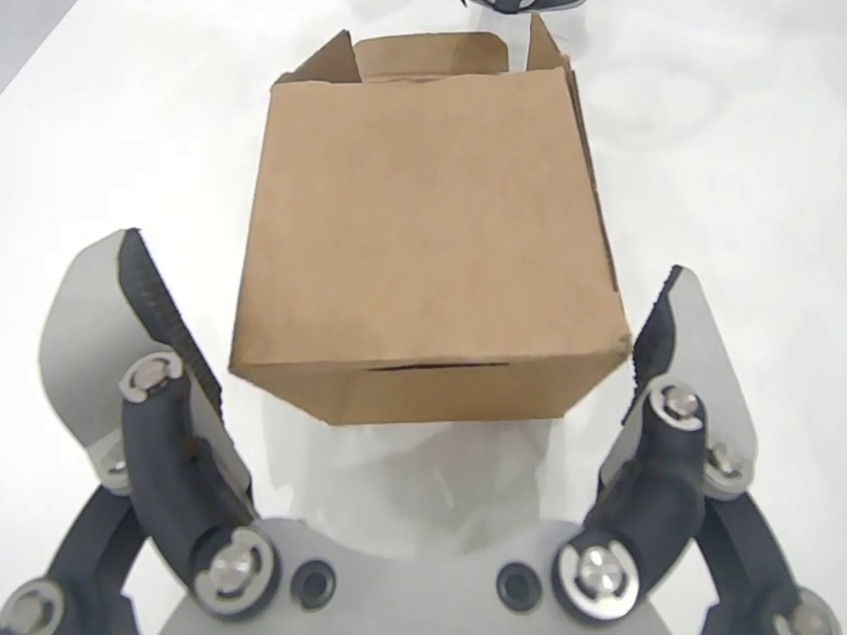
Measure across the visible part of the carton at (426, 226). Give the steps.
Physical size ~ 8.1 cm
Endpoints: (246, 242), (600, 212)
Size in pixels = sqrt((600 - 246)**2 + (242 - 212)**2) = 355 px
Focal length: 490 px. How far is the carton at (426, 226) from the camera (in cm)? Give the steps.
Depth = focal length * physical size / size in pixels = 490 * 8.1 / 355 = 11.2 cm
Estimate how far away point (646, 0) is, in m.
0.258
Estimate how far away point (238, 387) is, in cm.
17.6
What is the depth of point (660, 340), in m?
0.102
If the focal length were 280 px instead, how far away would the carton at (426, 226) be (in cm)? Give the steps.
Depth = focal length * physical size / size in pixels = 280 * 8.1 / 355 = 6.4 cm
